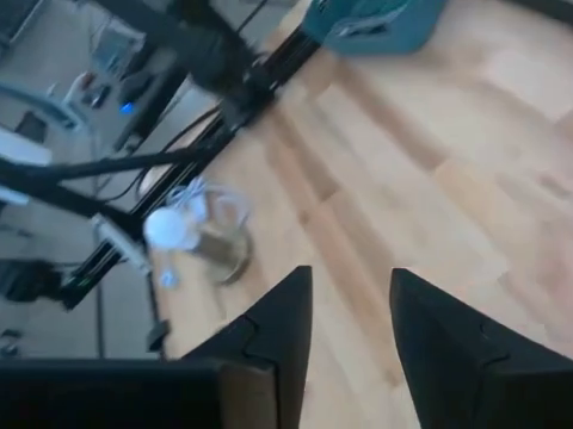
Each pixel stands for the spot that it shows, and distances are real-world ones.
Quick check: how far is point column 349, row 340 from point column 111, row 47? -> My estimate is 116.2 centimetres.
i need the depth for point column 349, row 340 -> Depth: 44.8 centimetres.
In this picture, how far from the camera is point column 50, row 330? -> Looks like 290.0 centimetres.
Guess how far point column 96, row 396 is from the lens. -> Estimated at 3.7 centimetres.
